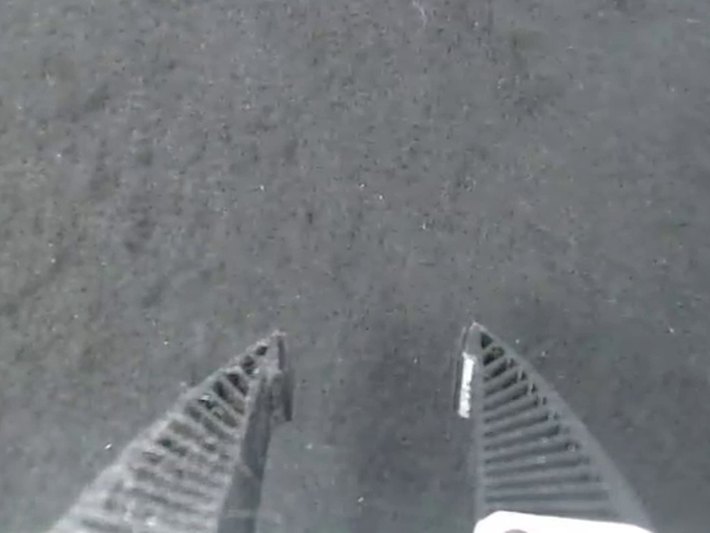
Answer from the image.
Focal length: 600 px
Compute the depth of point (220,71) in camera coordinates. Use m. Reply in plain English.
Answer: In this image, the depth of point (220,71) is roughly 0.169 m.
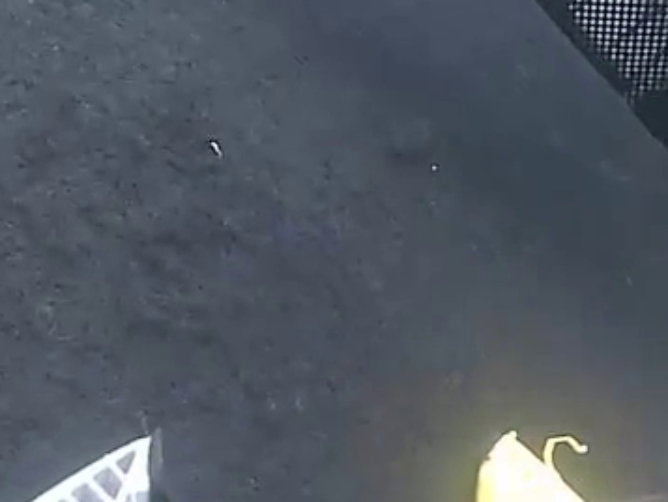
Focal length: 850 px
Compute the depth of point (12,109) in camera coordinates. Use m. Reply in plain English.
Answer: In this image, the depth of point (12,109) is roughly 0.228 m.
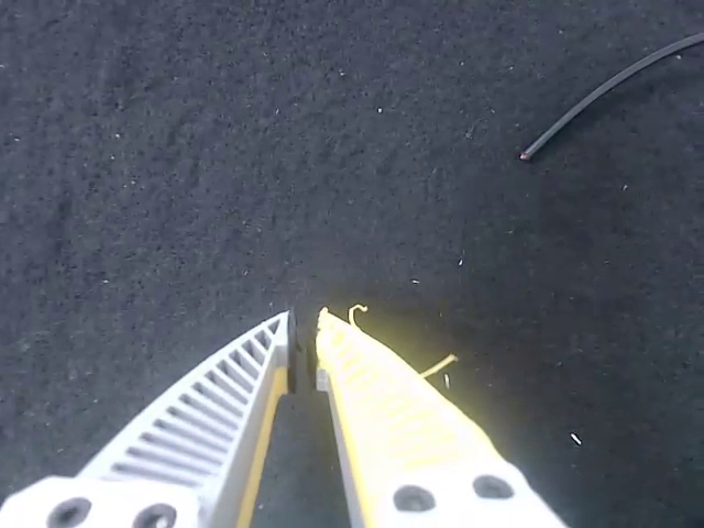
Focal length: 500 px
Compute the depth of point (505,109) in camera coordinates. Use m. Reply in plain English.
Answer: In this image, the depth of point (505,109) is roughly 0.164 m.
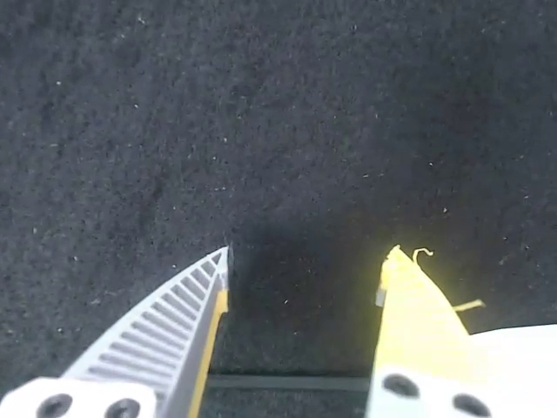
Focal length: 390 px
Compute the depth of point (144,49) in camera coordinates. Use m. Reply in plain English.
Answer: In this image, the depth of point (144,49) is roughly 0.135 m.
